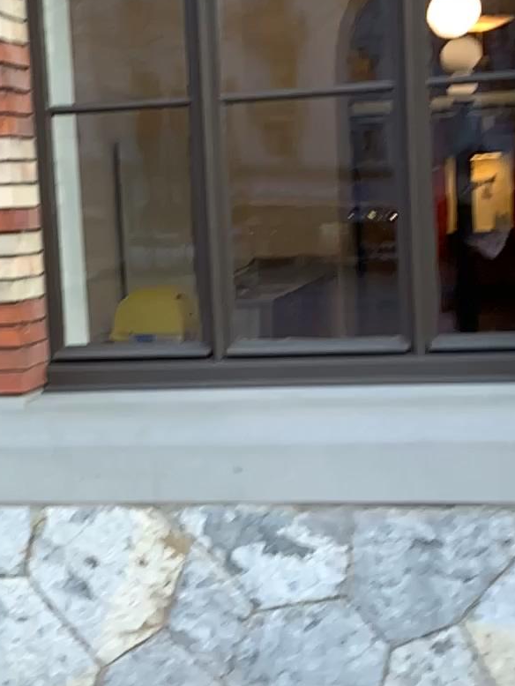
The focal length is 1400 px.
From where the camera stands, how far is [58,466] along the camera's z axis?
4048 millimetres

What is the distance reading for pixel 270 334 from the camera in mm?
4268

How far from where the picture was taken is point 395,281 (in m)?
4.21

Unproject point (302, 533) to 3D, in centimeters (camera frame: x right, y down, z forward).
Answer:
(13, 53, 394)

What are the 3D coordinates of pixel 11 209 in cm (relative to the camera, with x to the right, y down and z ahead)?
(-74, -40, 418)

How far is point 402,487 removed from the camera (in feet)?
12.8

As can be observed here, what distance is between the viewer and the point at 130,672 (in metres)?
4.08

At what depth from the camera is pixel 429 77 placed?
414 cm

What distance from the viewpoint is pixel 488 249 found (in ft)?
13.6

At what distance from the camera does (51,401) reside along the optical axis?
4.12 metres

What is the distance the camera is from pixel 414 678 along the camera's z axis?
13.0 feet
